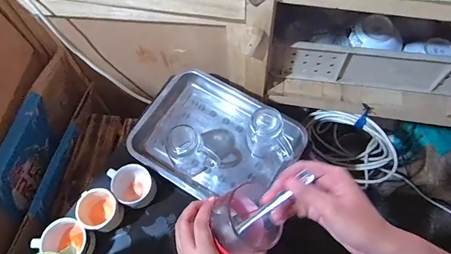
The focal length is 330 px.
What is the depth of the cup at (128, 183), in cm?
70.7
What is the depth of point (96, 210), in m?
0.634
